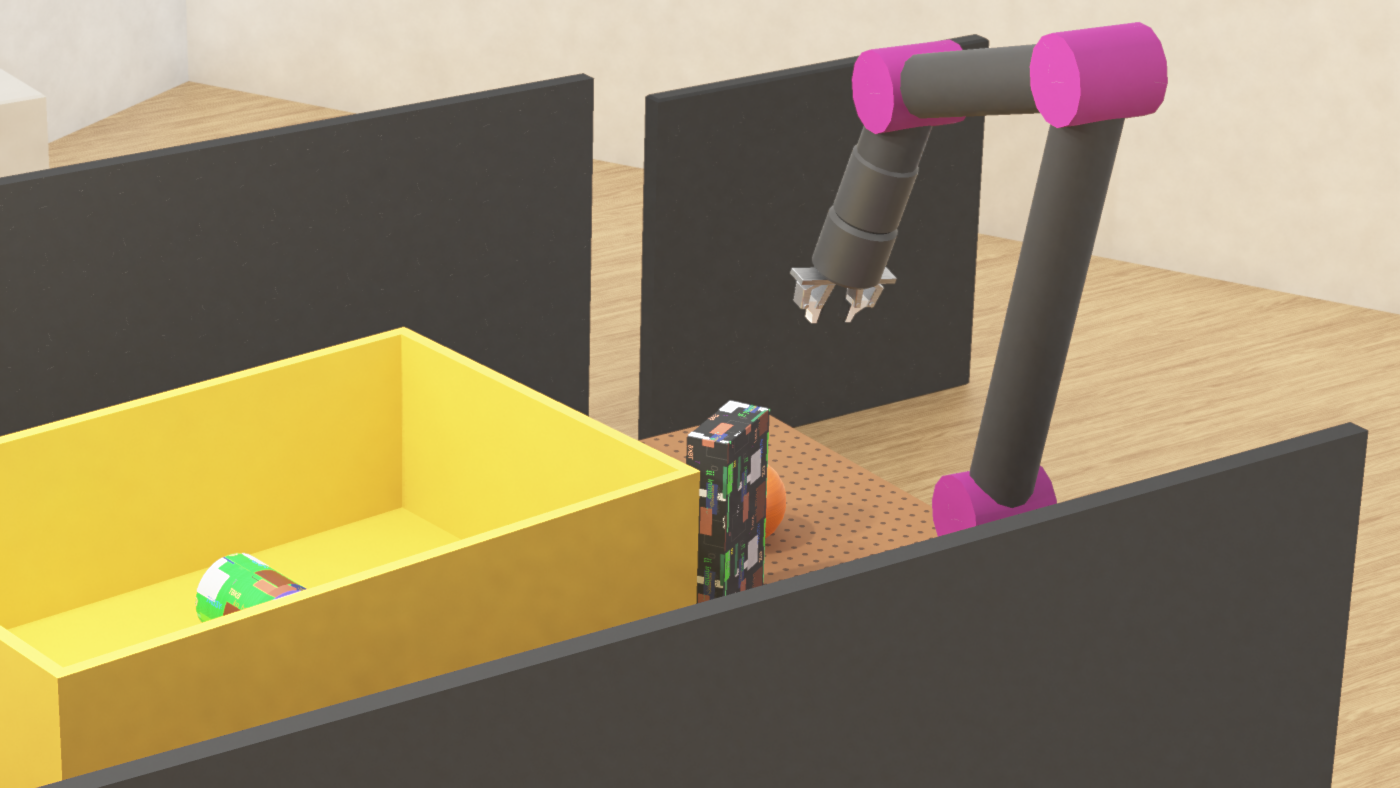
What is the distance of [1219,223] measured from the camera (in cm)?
627.5

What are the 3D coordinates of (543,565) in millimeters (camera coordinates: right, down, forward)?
(-123, 134, 2844)

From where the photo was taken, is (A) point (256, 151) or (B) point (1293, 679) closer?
(B) point (1293, 679)

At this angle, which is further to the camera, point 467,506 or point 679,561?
point 467,506

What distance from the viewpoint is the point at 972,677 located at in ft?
8.696

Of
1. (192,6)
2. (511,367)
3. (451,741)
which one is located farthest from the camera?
(192,6)

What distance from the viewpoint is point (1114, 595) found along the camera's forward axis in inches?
106.68

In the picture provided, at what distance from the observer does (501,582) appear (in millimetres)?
2819

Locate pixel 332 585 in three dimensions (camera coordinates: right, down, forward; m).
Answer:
(-0.275, 0.143, 2.712)

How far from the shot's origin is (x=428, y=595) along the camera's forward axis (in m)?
2.772

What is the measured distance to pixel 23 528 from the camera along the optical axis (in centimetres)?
298.4

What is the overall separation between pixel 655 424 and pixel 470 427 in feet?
7.671

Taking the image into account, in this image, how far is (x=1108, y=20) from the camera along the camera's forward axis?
20.490 ft

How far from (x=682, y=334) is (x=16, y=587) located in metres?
2.521

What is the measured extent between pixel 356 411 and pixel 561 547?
398mm

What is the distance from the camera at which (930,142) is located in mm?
5609

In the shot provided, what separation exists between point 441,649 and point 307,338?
812 millimetres
